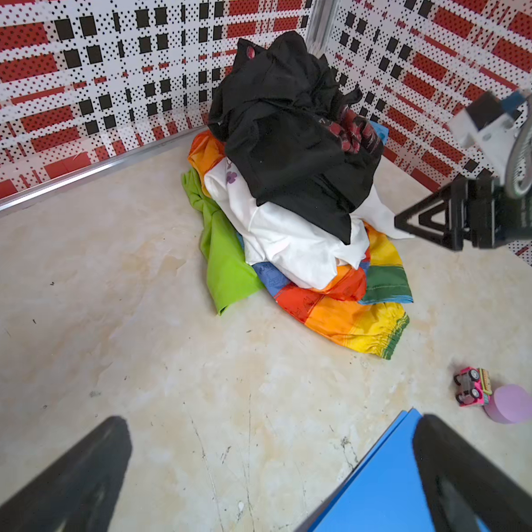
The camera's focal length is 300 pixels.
Question: my fingertips and the black garment located at (278, 93): how far apart?
Answer: 33.6 centimeters.

Question: Current distance from fingertips to the white garment located at (284, 240)?
Answer: 29.1 centimeters.

Question: Where does the cloth located at (361, 318) sit laterally compared with the fingertips?
Answer: Right by 13.3 centimeters.

Question: How far must you still advance to be level with the cloth located at (361, 318)?
Answer: 28.1 centimeters.

